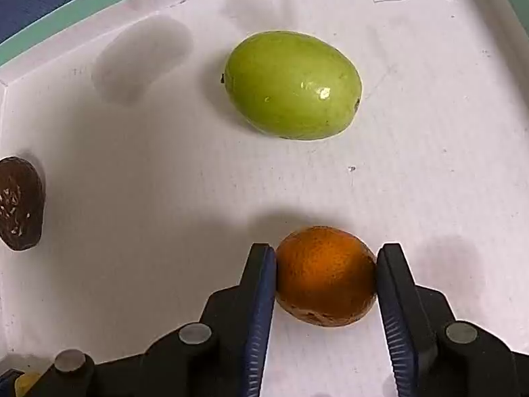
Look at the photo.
The vertical direction in the picture that takes the tray near <475, 156> to the orange near <324, 269> is down.
For the orange near <324, 269> versus the small green fruit near <294, 86> in the camera frame, the vertical direction is down.
Carrying the tray near <475, 156> to the orange near <324, 269> means a horizontal move to the left in the frame.
With the tray near <475, 156> as the reference, the small green fruit near <294, 86> lies to the left in the picture.
